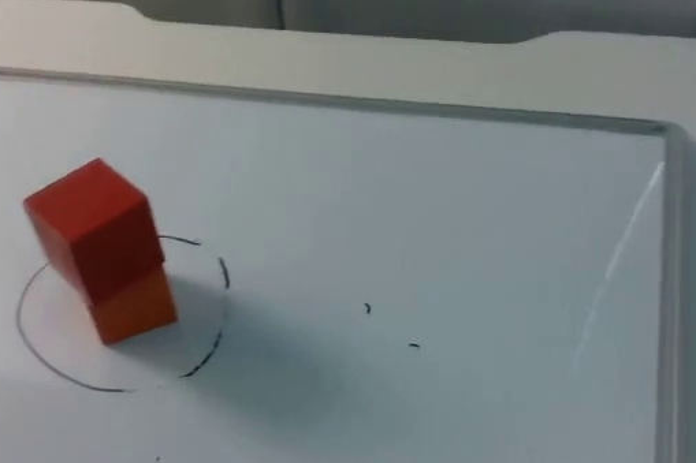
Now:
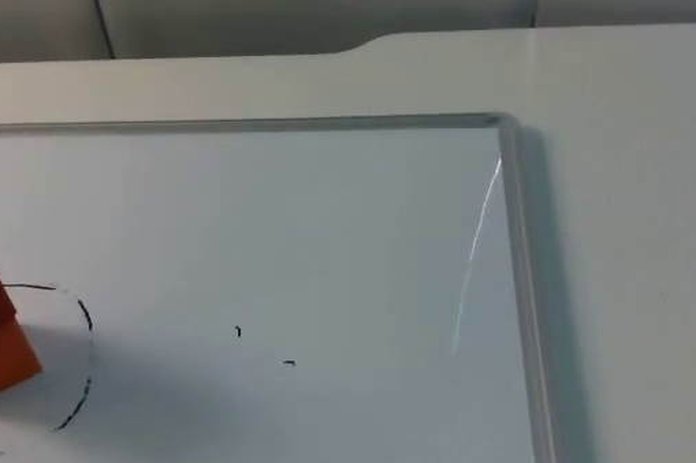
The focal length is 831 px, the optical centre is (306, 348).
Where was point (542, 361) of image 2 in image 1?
[676, 382]
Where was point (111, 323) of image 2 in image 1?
[247, 282]
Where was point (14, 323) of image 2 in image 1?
[161, 271]
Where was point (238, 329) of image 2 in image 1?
[368, 307]
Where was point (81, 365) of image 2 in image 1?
[214, 319]
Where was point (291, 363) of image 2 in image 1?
[416, 347]
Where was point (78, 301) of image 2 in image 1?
[219, 258]
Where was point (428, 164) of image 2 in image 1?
[584, 166]
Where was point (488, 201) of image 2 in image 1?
[643, 212]
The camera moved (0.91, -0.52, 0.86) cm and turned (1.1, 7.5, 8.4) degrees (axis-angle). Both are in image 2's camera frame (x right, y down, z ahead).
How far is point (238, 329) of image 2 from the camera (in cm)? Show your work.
Same point in image 1: (368, 307)
Lens distortion: small
With the camera's turn undone = (368, 307) rotated by (-1.1, -7.5, -8.4) degrees = (254, 322)
Disparity in x = 254 - 238 = 16 px
Pixels from centre = 254 - 306 = -52 px
Depth = (focal length * move right - pixels from centre * move ahead) / disparity = (831 * 0.91 - (-52) * 0.86) / 16 = (756.21 - (-44.72)) / 16 = 800.93 / 16 = 50.1 cm
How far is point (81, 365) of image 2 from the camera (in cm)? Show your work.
Same point in image 1: (214, 319)
Lens distortion: small
With the camera's turn undone = (214, 319) rotated by (-1.1, -7.5, -8.4) degrees = (100, 357)
Disparity in x = 100 - 81 = 19 px
Pixels from centre = 100 - 306 = -206 px
Depth = (focal length * move right - pixels from centre * move ahead) / disparity = (831 * 0.91 - (-206) * 0.86) / 19 = (756.21 - (-177.16)) / 19 = 933.37 / 19 = 49.1 cm
